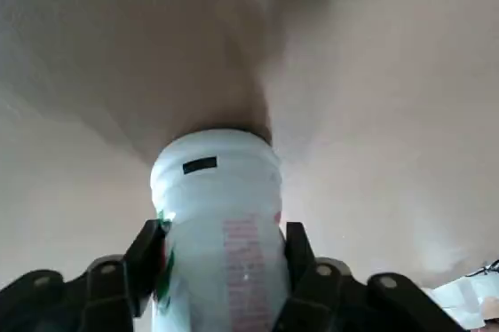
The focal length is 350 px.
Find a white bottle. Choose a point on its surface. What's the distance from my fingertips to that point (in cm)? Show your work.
Where the fingertips would meet: pixel (226, 235), depth: about 15.6 cm
White bottle: pixel (217, 178), depth: about 14.0 cm
Ahead = object depth - fingertip depth = 14.0 - 15.6 = -1.6 cm
Right of the fingertips: about -0.3 cm
Down from the fingertips: about -2.8 cm
Straight-line distance = sqrt(ahead^2 + right^2 + down^2) = sqrt((-1.6)^2 + (-0.3)^2 + (-2.8)^2) = 3.2 cm
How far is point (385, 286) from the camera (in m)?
0.096
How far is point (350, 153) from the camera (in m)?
0.189
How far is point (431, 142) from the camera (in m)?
0.192
